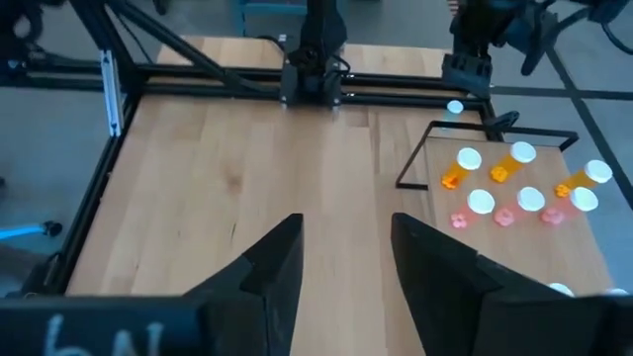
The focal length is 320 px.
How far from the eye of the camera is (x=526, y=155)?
0.374m

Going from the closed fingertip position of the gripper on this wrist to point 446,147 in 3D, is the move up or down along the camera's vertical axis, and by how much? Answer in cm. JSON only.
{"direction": "up", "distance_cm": 5.8}

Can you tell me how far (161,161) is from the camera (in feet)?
1.941

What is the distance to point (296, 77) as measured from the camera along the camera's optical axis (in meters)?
0.674

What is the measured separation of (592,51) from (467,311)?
9.747 feet

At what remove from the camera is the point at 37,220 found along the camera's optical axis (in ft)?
4.255

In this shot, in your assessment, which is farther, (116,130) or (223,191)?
(116,130)

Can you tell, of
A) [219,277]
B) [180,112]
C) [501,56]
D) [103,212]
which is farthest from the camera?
[501,56]

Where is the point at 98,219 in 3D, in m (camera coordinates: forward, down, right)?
(0.530, 0.073, -0.363)

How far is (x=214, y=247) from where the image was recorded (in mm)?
512

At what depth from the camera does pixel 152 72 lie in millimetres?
687

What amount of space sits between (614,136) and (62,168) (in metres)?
2.868

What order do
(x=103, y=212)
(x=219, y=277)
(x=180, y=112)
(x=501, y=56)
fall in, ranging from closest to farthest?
(x=219, y=277)
(x=103, y=212)
(x=180, y=112)
(x=501, y=56)

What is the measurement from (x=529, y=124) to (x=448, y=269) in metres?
2.132

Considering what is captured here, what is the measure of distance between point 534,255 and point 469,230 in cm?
7.8

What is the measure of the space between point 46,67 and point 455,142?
0.823m

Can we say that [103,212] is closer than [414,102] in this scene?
Yes

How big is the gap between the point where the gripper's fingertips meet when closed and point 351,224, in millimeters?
441

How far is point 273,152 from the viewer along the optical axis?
61.0 centimetres

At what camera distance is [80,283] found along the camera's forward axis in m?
0.476

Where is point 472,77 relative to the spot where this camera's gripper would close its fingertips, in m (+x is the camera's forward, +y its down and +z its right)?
(0.284, -0.140, 0.185)

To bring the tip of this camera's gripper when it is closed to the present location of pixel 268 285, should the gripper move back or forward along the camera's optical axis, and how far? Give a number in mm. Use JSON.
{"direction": "back", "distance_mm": 43}

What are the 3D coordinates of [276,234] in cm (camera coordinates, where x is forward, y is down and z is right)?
(8.8, 1.6, -1.1)

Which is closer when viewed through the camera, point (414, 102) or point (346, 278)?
point (346, 278)

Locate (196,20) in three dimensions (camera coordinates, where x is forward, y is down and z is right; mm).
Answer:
(2076, -1018, -775)

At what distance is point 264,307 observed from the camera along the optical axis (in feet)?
0.215

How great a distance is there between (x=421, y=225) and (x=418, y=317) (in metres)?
0.025
